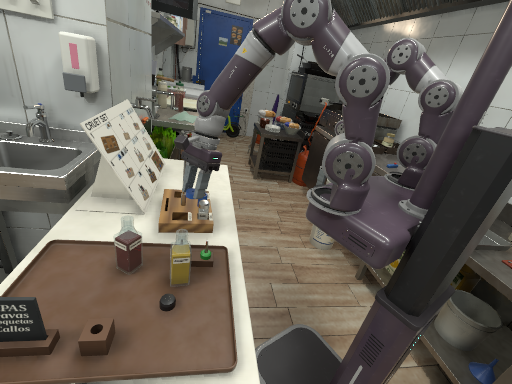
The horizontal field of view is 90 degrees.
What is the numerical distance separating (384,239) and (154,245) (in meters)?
0.548

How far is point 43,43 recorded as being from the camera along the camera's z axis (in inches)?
36.75

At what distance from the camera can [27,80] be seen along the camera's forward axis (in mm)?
978

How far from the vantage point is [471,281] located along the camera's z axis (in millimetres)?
1575

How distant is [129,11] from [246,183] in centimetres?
225.6

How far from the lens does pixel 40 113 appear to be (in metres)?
0.978

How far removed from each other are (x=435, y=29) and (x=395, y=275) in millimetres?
2679

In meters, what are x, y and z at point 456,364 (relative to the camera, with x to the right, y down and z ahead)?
(1.010, 0.869, 1.285)

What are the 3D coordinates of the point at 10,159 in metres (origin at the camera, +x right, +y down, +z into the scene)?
(-0.961, -0.127, 0.998)

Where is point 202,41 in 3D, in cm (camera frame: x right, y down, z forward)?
(-94.1, -264.7, 448.6)

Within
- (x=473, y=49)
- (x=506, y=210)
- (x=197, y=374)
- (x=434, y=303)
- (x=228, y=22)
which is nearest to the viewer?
(x=197, y=374)

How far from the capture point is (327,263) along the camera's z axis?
2126 millimetres

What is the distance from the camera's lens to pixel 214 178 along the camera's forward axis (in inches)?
44.39

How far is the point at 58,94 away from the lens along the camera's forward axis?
1.015 m

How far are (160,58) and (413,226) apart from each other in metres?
4.528

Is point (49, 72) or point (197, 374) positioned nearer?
point (197, 374)

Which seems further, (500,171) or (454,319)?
(454,319)

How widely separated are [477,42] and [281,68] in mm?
3431

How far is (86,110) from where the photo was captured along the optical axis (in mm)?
1056

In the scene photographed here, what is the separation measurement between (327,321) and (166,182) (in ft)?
4.346

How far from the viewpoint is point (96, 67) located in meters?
0.973

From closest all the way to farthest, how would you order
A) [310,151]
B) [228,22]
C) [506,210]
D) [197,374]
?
[197,374] < [506,210] < [310,151] < [228,22]

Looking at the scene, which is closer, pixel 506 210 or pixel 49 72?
pixel 49 72
